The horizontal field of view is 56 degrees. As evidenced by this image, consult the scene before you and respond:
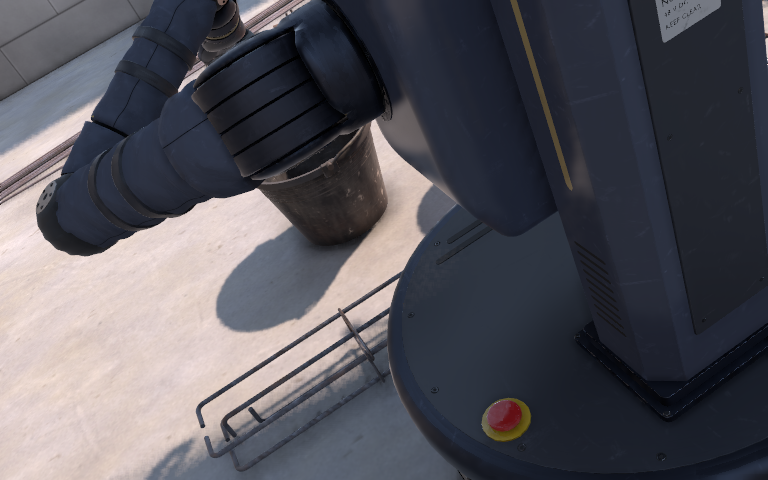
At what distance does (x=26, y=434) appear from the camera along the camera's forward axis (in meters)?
1.41

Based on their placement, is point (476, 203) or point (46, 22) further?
point (46, 22)

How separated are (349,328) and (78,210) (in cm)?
56.4

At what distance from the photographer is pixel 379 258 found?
1.38 meters

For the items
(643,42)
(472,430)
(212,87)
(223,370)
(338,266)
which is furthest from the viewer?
(338,266)

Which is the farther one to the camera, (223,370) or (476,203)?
(223,370)

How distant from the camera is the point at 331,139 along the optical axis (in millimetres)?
598

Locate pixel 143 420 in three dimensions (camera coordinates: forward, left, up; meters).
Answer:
(1.302, 0.431, -0.323)

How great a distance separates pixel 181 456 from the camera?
47.13 inches

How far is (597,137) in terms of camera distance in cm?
47.9

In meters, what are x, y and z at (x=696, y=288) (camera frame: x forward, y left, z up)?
(0.567, -0.244, -0.038)

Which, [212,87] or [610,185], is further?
[212,87]

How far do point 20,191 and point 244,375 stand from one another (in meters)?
1.61

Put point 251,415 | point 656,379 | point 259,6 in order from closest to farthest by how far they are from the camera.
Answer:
point 656,379 < point 251,415 < point 259,6

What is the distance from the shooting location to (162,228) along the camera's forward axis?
5.960ft

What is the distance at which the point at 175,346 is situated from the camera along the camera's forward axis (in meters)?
1.43

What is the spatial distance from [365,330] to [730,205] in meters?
0.79

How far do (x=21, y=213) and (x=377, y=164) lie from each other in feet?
4.52

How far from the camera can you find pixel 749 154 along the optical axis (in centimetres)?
52.2

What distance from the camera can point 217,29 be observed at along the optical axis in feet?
3.01

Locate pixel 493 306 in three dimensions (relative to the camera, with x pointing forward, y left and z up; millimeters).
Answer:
(804, -121, -74)

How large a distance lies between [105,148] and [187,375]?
64.7 centimetres

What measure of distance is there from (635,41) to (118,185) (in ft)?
1.56
